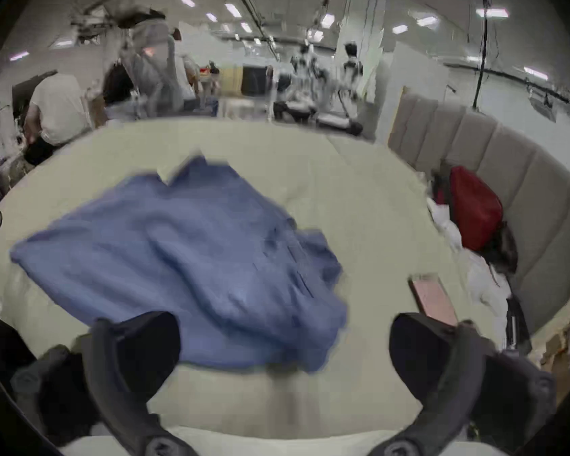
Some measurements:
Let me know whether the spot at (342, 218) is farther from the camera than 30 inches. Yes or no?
No.

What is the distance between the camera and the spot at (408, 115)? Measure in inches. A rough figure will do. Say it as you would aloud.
Twenty-eight inches.

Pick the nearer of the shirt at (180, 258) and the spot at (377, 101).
The shirt at (180, 258).

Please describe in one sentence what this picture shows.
The picture shows a crumpled blue cloth and a pink, phone-like object on a pale surface with a grey padded panel along its right side, viewed from above dark grippers in a large, brightly lit indoor workspace.

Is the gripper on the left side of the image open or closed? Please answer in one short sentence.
The gripper on the left appears to be open.

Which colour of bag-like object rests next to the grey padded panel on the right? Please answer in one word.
Red

